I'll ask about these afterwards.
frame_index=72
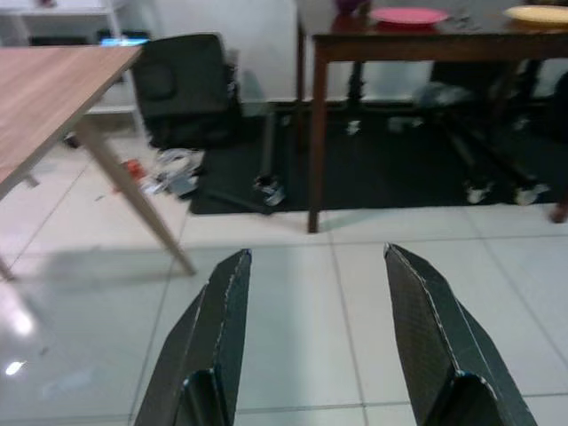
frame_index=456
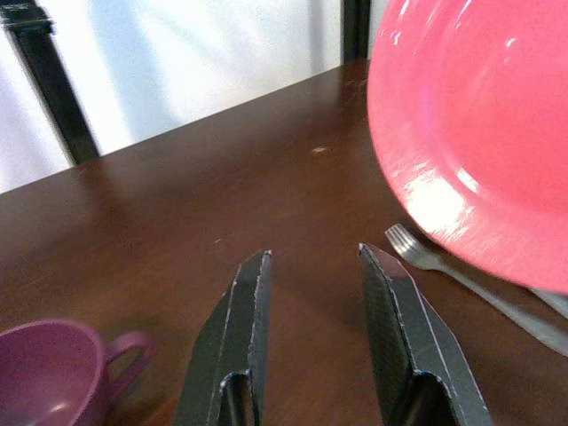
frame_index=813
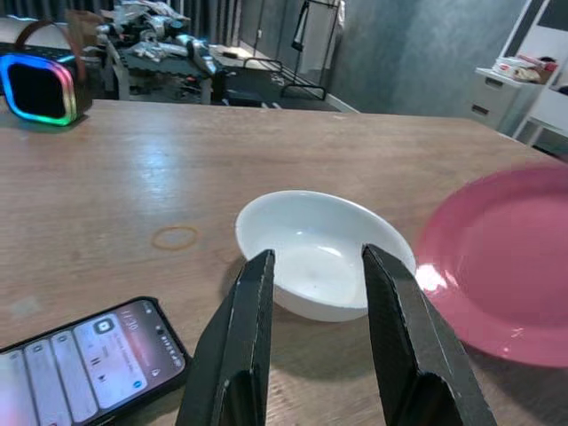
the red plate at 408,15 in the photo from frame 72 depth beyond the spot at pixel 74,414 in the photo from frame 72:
16.1 cm.
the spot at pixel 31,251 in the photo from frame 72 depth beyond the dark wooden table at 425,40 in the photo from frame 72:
30.4 cm.
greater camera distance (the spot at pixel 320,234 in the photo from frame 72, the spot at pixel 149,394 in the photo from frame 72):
The spot at pixel 320,234 in the photo from frame 72.
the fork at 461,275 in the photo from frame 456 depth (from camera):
30.1 cm.
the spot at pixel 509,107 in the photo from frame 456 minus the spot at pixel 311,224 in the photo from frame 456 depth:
-18.1 cm.
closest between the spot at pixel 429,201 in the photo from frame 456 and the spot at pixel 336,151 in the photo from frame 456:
The spot at pixel 429,201 in the photo from frame 456.
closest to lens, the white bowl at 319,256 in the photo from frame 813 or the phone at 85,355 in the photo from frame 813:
The phone.
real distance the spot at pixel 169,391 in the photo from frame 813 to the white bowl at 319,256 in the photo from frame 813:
16.8 cm.
